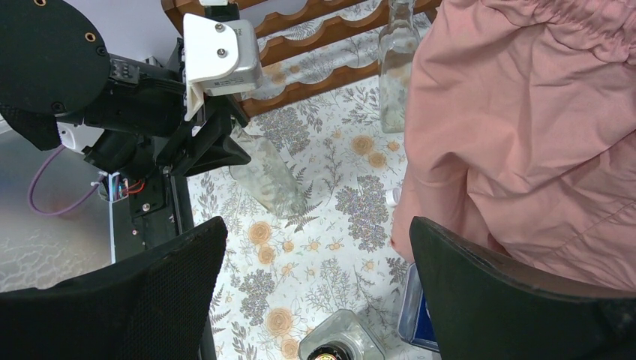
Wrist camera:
Would a sideways shift to the camera's right take the gripper away from or toward the bottle at x=263, y=176?
Answer: away from
If I tell a helper to swap the small white cap at x=389, y=194 with the bottle at x=263, y=176, in which direction would they carry the small white cap at x=389, y=194 across the image, right or left?
Answer: left
